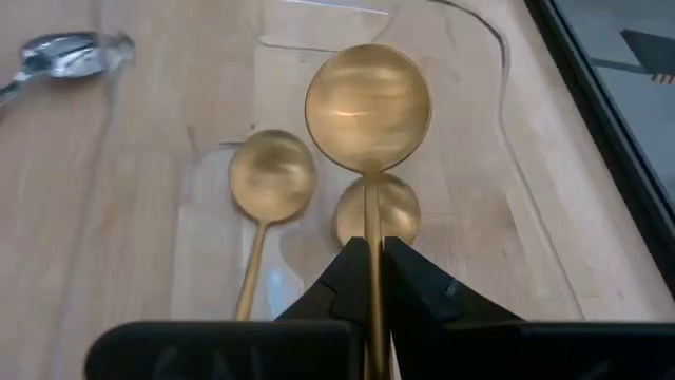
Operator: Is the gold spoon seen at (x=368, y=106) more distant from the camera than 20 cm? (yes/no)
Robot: no
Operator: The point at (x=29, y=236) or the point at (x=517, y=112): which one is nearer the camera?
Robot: the point at (x=29, y=236)
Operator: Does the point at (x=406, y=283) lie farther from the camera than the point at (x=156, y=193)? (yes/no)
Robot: no
